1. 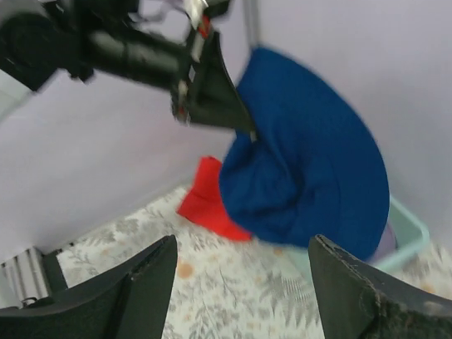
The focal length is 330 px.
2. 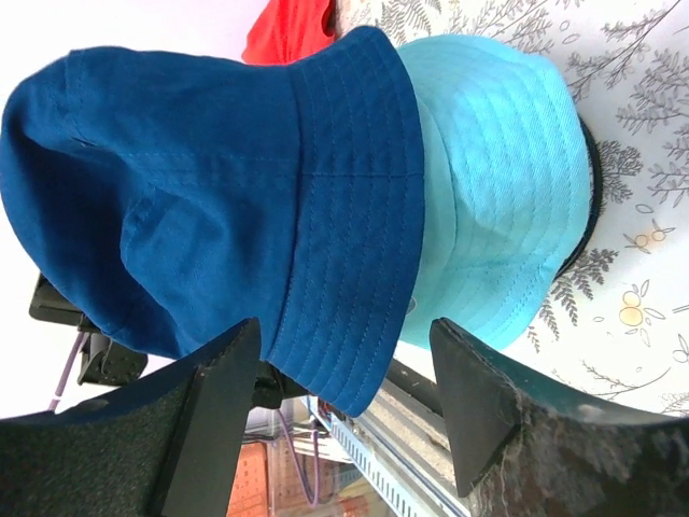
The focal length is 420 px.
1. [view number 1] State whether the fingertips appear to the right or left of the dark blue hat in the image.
left
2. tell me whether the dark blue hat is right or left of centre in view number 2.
left
